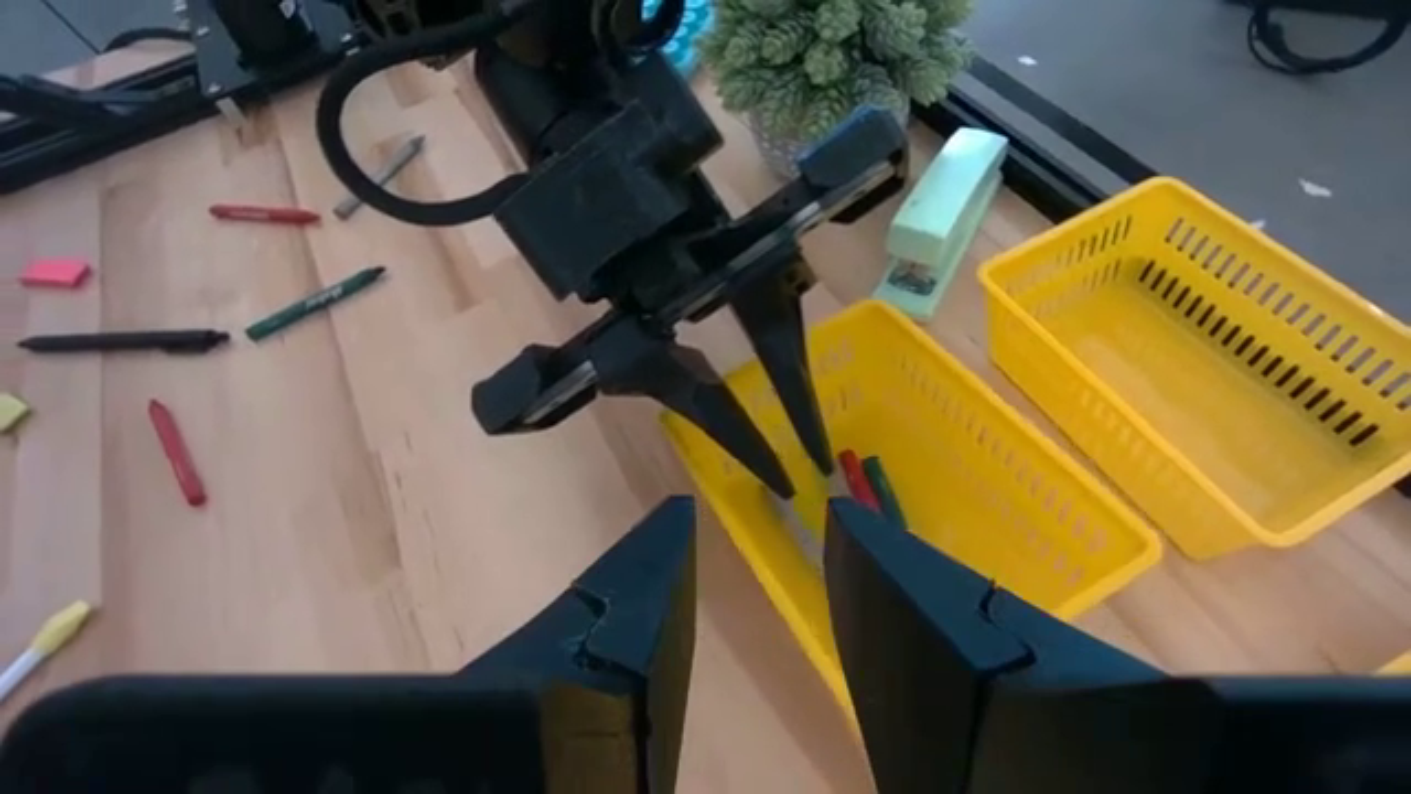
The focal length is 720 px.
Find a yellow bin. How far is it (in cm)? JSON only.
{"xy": [1207, 362], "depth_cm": 33.3}
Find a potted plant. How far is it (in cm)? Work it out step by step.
Position in the image: (810, 58)
Edge pixels: (719, 88), (944, 88)
Apparent size = 944 - 719 = 225 px
Physical size ≈ 11.3 cm
Depth = focal length * physical size / apparent size = 720 * 11.3 / 225 = 36.2 cm
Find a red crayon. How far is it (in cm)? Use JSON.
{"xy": [164, 420], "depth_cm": 39.6}
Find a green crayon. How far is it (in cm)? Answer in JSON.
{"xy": [364, 276], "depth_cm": 43.8}
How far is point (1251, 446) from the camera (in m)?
0.307
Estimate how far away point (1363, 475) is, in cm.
26.7
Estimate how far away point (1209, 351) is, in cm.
33.6
